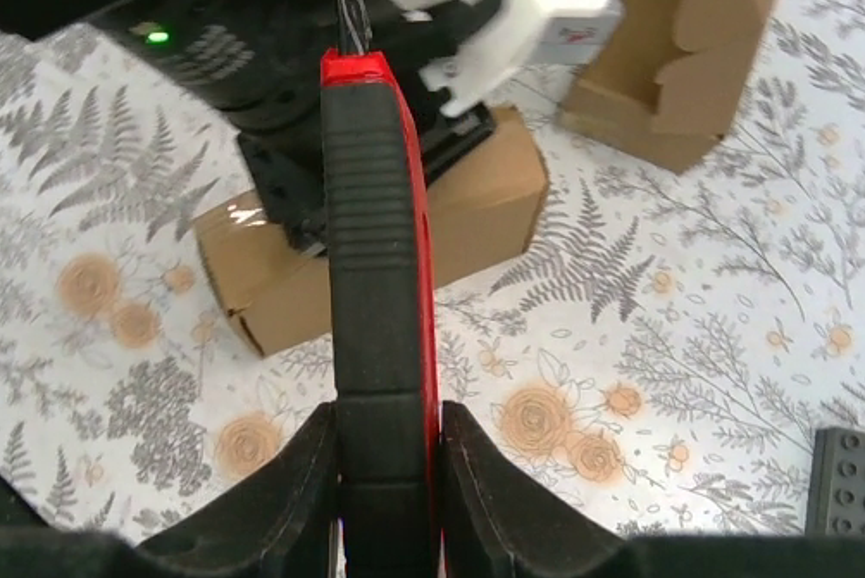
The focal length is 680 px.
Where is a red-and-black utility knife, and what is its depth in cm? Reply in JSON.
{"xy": [378, 230], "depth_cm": 12.1}
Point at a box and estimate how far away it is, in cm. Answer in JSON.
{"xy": [486, 204], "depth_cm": 33.8}
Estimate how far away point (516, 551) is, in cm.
7.1
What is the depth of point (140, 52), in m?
0.19
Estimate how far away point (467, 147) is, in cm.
27.7
